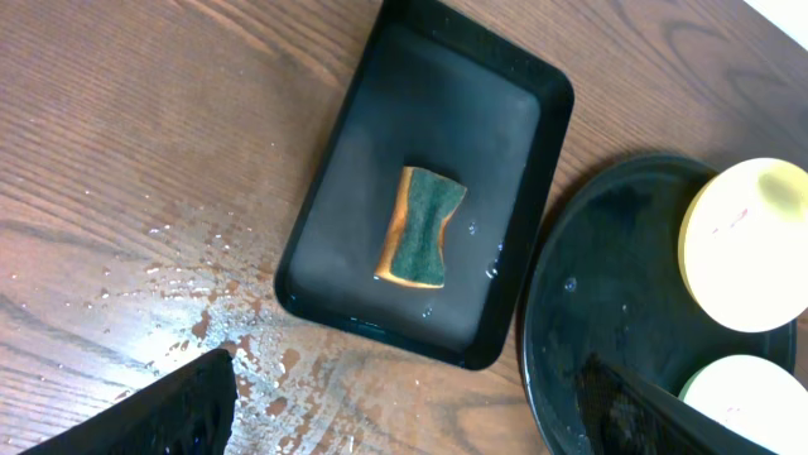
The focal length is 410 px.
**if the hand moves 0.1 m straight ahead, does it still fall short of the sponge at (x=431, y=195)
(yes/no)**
Yes.

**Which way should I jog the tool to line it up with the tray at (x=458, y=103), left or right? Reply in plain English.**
Horizontally, the tray at (x=458, y=103) is offset from the gripper to the right.

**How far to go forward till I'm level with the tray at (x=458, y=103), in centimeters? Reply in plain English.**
The fingertips would draw even with the tray at (x=458, y=103) after a forward move of 31.3 cm.

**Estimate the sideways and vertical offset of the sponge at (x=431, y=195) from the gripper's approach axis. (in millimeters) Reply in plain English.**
The alignment correction needed for the sponge at (x=431, y=195) in the gripper frame is 19 mm to the right and 48 mm down.

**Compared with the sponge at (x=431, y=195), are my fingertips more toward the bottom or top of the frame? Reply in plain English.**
The fingertips are closer to the bottom edge than the sponge at (x=431, y=195).

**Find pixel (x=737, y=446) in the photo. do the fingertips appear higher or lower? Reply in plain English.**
The fingertips are higher in the photo.

